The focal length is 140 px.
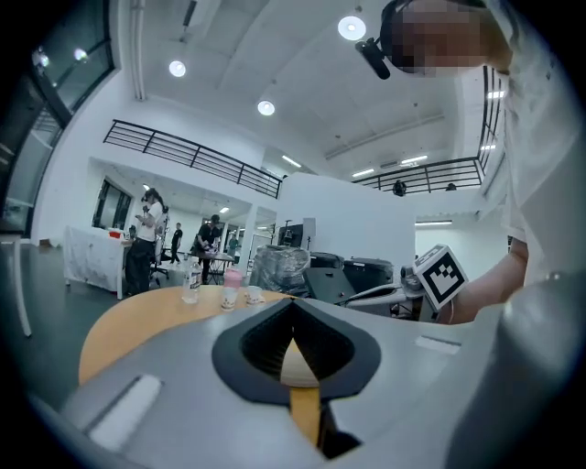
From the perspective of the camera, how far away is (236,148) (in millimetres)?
4216

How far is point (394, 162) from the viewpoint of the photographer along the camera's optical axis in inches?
211.72

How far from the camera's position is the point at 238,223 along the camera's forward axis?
751.9 centimetres

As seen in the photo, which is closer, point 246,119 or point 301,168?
point 246,119

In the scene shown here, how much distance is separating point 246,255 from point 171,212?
5.596 meters

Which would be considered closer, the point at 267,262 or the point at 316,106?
the point at 267,262

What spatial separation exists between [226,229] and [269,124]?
622.9cm

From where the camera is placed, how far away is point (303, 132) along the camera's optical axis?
5.503 meters

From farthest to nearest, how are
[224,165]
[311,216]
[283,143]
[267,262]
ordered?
[283,143], [224,165], [311,216], [267,262]

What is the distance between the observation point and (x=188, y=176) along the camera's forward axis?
3127mm

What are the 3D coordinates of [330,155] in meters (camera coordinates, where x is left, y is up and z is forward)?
(-1.941, 4.122, 6.675)

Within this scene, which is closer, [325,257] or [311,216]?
[325,257]

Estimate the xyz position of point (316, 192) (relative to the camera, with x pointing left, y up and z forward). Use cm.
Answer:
(-59.6, 104.3, 351.0)

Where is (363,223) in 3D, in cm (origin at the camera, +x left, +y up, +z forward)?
(-129.9, 16.0, 238.9)

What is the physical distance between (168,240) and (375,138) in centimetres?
1118.2

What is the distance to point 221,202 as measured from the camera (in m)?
4.614

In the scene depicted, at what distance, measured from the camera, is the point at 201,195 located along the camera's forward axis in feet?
13.086

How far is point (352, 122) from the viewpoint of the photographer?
4.489 m

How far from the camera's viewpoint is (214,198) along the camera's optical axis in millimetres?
4163

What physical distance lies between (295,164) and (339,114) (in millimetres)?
2895

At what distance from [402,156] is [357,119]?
10.056 feet

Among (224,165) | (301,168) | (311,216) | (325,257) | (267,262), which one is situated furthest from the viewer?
(301,168)

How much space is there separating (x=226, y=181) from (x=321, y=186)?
9.370ft
